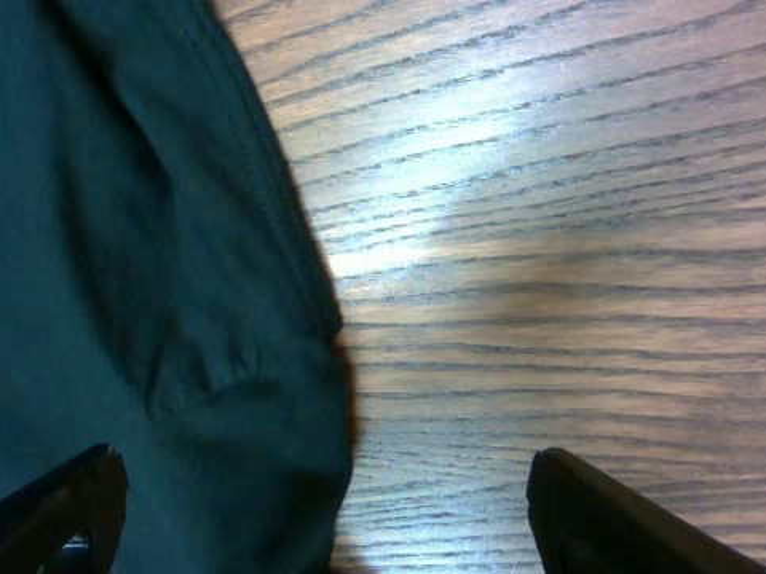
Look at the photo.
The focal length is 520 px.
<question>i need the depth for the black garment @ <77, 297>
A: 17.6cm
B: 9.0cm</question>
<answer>A</answer>
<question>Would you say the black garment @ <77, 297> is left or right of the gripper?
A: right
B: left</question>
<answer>B</answer>
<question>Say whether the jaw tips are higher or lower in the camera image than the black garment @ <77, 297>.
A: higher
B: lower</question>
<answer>B</answer>
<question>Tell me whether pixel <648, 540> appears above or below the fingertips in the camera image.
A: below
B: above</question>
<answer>A</answer>
